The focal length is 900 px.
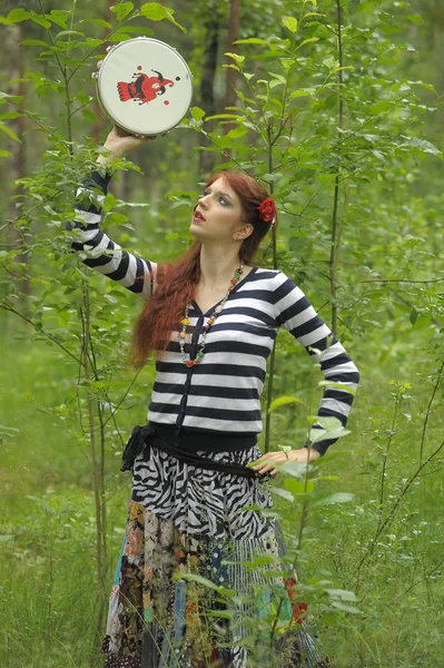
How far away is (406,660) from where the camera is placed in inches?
108

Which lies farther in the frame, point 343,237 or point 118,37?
point 343,237

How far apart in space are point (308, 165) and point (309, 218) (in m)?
0.31

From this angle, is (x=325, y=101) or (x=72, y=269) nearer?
(x=72, y=269)

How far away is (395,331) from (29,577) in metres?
4.51

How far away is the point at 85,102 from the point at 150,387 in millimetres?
1362

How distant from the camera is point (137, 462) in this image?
3.15m

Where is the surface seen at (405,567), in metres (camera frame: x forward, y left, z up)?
(3.19, -0.65, -0.83)

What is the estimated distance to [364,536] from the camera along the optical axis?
3201 mm

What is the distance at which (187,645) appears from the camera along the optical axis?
116 inches

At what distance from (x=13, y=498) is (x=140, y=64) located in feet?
8.26

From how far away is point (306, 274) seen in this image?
12.2 feet

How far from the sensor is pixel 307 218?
3523 millimetres

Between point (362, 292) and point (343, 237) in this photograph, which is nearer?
point (362, 292)

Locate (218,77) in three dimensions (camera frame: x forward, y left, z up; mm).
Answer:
(16219, 60, 4625)

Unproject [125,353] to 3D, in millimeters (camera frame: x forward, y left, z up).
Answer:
(3596, 387, -78)

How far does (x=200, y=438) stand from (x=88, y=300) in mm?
811

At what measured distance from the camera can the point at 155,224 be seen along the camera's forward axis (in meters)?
10.3

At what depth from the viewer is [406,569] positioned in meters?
3.45

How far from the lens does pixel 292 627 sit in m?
2.46

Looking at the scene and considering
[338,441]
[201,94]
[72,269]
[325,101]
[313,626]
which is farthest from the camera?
[201,94]

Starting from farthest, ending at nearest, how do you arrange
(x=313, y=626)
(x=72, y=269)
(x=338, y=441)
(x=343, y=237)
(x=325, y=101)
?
(x=343, y=237), (x=338, y=441), (x=325, y=101), (x=72, y=269), (x=313, y=626)

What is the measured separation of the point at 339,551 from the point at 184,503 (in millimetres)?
565
